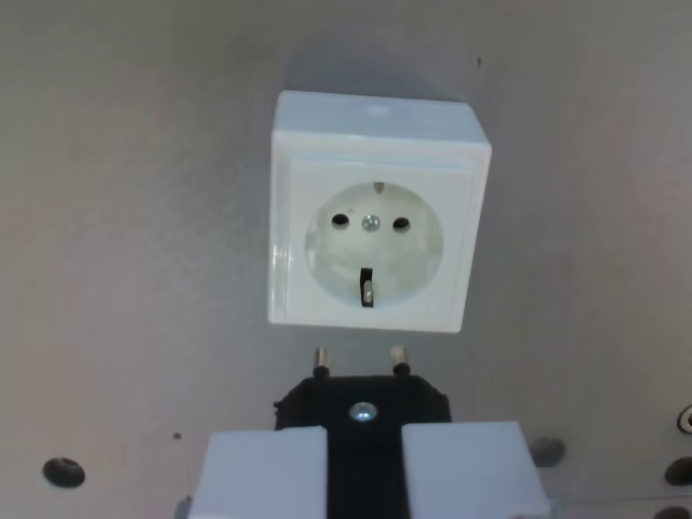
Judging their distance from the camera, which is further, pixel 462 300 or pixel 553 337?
pixel 553 337

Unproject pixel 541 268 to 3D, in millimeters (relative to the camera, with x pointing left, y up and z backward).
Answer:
(-72, -1, -246)

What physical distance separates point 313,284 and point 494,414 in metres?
0.126

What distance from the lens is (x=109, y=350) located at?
0.259 meters

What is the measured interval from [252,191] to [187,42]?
0.052 m

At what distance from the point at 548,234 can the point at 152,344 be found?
15.7cm

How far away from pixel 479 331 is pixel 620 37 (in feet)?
0.377

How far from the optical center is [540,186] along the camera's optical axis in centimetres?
23.1

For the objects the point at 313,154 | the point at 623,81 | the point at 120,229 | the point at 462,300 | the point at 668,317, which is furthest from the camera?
the point at 668,317

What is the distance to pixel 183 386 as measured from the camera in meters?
0.268

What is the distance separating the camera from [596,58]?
212 millimetres

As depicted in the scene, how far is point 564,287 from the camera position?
0.249 meters

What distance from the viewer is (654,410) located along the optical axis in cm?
27.8

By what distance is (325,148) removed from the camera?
173mm

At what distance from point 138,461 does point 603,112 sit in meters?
0.232

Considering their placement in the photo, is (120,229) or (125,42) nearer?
(125,42)

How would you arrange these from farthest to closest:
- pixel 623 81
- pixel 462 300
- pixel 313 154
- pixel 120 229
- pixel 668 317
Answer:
pixel 668 317 → pixel 120 229 → pixel 623 81 → pixel 462 300 → pixel 313 154

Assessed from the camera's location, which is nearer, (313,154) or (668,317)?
(313,154)

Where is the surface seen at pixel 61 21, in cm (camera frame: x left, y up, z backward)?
(8.9, 7.5, -20.4)

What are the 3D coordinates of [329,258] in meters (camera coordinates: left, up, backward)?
(0.006, 0.002, -0.200)

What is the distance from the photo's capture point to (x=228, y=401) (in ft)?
0.891

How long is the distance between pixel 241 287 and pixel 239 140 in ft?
0.187

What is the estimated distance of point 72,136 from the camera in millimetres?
220
